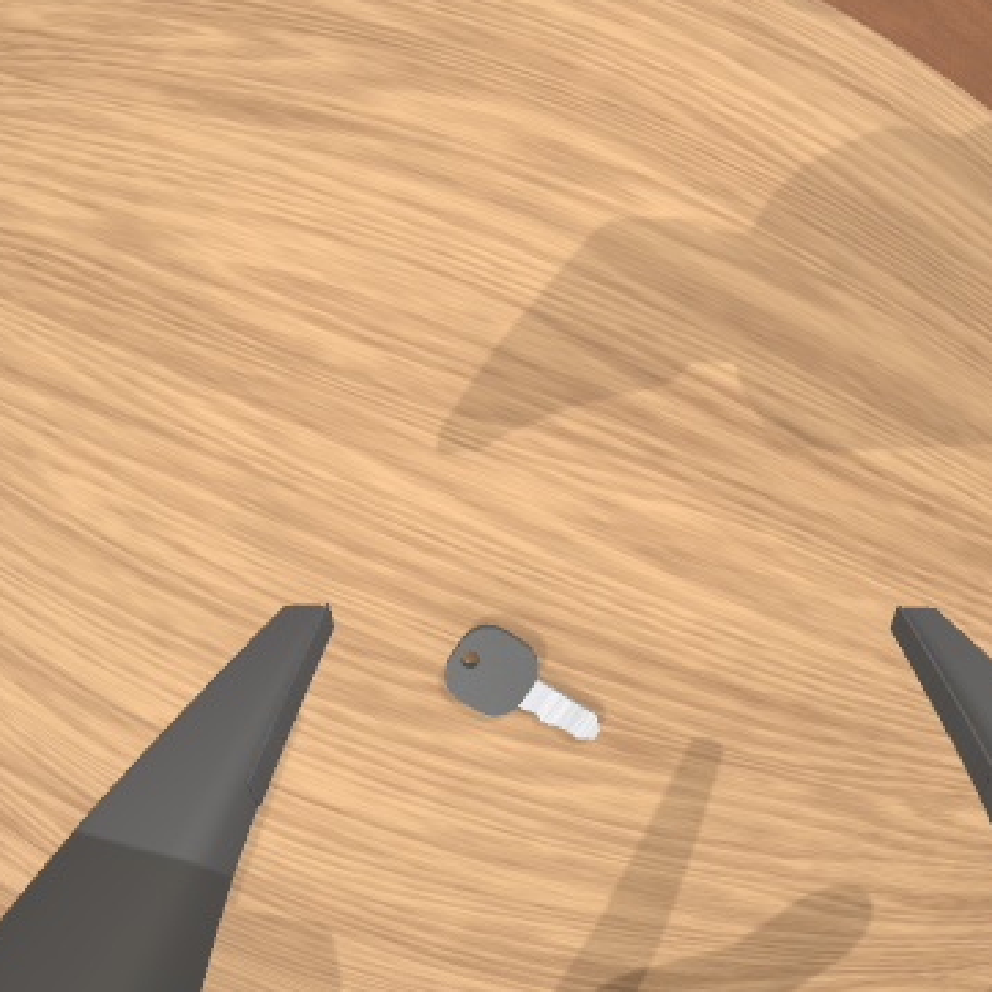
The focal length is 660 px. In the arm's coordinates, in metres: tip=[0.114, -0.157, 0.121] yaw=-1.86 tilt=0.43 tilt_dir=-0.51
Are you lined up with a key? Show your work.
Key: pixel (511, 683)
Spot straight below the gripper: (585, 571)
Error right in the image ≈ -0.017 m
Error up in the image ≈ -0.024 m
Image right, in the arm's axes = (cos(yaw), sin(yaw)) = (cos(-1.86), sin(-1.86)) = (-0.285, -0.958)
Image up, in the arm's axes = (-sin(yaw), cos(yaw)) = (0.958, -0.285)
Move = error right * image right + error up * image up = -0.017 * (-0.285, -0.958) + (-0.024) * (0.958, -0.285) = (-0.018, 0.023) m
Target = tip + move = (0.114, -0.157) + (-0.018, 0.023) = (0.096, -0.134) m
Length of the move = sqrt((-0.018)^2 + 0.023^2) = 0.029 m
Lined up (within 0.02 m)? 0.029 >= 0.02, so no
